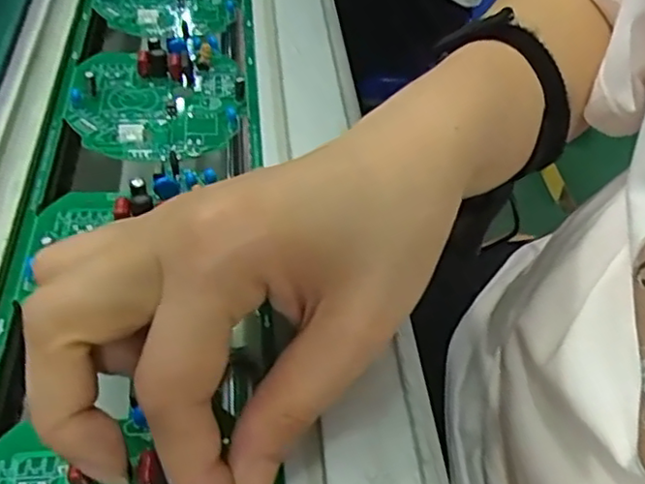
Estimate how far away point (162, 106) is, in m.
0.30
